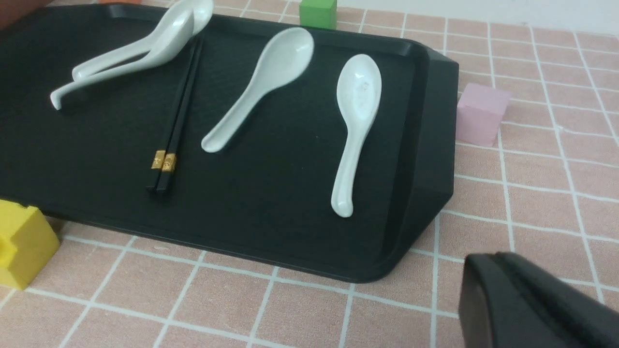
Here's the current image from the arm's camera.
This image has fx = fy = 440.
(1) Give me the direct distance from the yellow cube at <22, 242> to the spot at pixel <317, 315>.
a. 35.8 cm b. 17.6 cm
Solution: b
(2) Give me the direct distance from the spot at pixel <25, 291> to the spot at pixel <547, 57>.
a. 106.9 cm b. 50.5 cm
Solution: b
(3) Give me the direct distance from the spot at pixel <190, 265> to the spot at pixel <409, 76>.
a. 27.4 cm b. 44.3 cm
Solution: a
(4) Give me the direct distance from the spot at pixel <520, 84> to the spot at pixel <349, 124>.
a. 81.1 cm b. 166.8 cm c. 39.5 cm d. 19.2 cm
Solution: d
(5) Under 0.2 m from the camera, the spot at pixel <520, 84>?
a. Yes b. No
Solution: b
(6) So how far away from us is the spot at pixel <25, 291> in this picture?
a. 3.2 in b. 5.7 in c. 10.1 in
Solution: c
